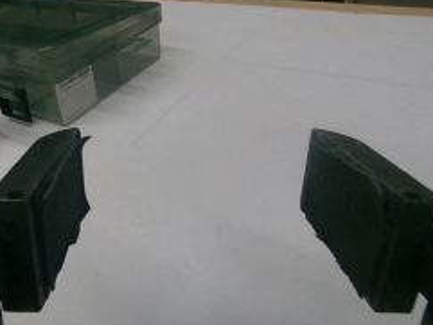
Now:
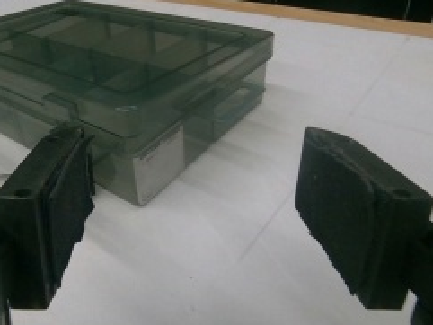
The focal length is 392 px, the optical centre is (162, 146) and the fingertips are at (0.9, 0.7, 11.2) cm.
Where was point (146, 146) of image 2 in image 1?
[64, 79]
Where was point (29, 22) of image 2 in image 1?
out of view
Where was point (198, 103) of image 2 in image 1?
[103, 50]
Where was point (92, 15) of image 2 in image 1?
[24, 2]
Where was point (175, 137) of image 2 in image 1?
[86, 74]
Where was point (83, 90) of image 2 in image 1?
[16, 42]
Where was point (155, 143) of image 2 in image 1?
[71, 77]
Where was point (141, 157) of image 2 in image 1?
[60, 86]
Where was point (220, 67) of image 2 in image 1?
[116, 24]
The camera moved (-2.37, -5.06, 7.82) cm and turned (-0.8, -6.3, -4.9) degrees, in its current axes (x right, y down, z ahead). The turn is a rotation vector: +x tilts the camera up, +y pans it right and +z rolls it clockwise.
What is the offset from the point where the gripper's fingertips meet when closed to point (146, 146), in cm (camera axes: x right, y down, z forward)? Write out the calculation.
In image 1: (64, 79)
Lens distortion: small
With the camera's turn undone = (64, 79) rotated by (0.8, 6.3, 4.9) degrees = (115, 69)
Disparity in y = 69 - 146 = -77 px
Pixels from centre = 69 - 146 = -77 px
Depth = (focal length × move down - pixels from centre × move ahead) / disparity = (392 × (-5.06) - (-77) × 7.82) / (-77) = (-1983.52 - (-602.14)) / (-77) = -1381.38 / (-77) = 17.9 cm
Right of the camera = (x - centre x) × depth / focal length = (146 - 162) × 17.9 / 392 = -0.7 cm
Down from the camera = (y - centre y) × depth / focal length = (146 - 146) × 17.9 / 392 = 0.0 cm
Offset = (right, down, depth) - fingertips = (-0.7, 0.0, 17.9) - (0.9, 0.7, 11.2) = (-1.6, -0.7, 6.7) cm
Would the fingertips close on that exact spot? no
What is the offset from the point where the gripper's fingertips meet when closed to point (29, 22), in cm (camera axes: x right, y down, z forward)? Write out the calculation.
In image 1: out of view, so can't triangulate
Estimated depth ≈ 30.9 cm
Right of the camera ≈ -10.6 cm
Down from the camera ≈ -9.9 cm
Offset = (right, down, depth) - fingertips = (-10.6, -9.9, 30.9) - (0.9, 0.7, 11.2) = (-11.5, -10.6, 19.7) cm
Would the fingertips close on that exact spot? no
